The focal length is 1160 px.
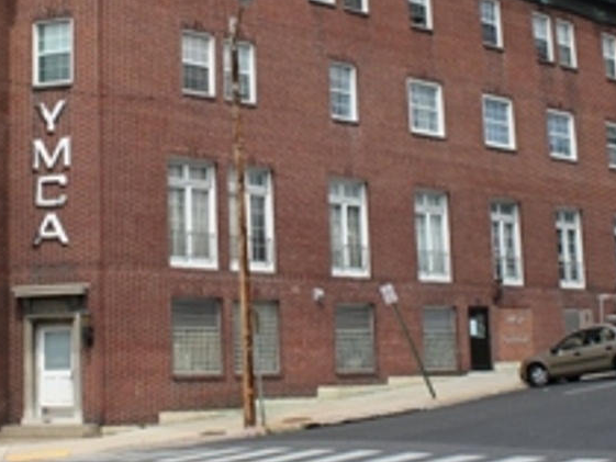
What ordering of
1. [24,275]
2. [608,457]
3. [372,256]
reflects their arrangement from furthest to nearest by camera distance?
[372,256]
[24,275]
[608,457]

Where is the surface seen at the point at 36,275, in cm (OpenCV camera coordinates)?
(-610, 103, 2583)

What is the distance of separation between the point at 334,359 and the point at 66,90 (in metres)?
9.64

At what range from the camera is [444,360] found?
32.8m

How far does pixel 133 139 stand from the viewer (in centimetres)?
2655

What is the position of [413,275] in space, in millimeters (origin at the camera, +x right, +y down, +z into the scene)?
(2856, 1223, 32358)

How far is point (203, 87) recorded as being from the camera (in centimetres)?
2869

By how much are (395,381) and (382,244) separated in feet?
12.0

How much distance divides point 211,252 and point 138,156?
9.95 feet

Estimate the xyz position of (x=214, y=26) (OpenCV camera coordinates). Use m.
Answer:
(-2.33, -5.13, 28.99)

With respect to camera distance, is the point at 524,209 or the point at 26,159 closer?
the point at 26,159

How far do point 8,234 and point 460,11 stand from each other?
16.3 metres

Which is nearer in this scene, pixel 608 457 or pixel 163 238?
pixel 608 457

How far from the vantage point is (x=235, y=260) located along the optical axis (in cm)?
2820

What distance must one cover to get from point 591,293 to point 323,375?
11707mm

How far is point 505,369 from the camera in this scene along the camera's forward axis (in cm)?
3385

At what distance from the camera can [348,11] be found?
3225 centimetres

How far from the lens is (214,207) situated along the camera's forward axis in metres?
28.2

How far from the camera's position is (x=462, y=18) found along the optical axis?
35.6 m

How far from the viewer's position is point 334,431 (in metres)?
22.9

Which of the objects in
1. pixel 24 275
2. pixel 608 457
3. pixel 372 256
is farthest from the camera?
pixel 372 256

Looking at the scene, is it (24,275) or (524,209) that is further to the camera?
(524,209)

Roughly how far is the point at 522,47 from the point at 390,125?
7.07m
